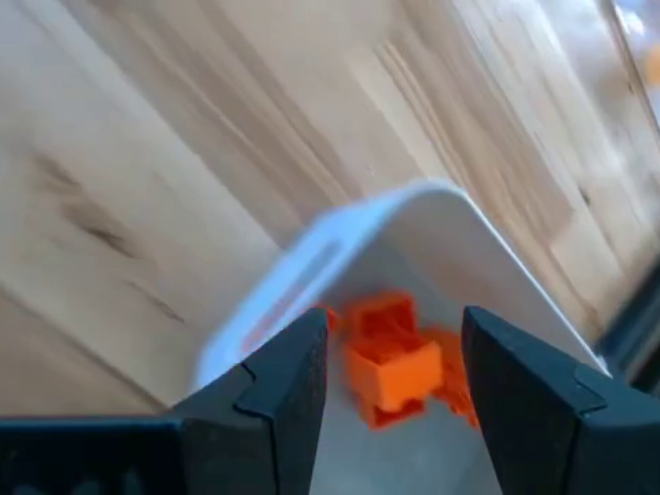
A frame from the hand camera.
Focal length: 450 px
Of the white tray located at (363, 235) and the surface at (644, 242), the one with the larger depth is the surface at (644, 242).
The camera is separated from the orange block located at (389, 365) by 188 millimetres.
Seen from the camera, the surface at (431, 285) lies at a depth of 251 millimetres.
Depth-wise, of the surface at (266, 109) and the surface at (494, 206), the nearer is the surface at (266, 109).
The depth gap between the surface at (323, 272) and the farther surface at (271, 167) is 62 millimetres.
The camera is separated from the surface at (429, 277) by 249 millimetres.
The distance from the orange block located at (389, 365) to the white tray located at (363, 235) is 67 millimetres.
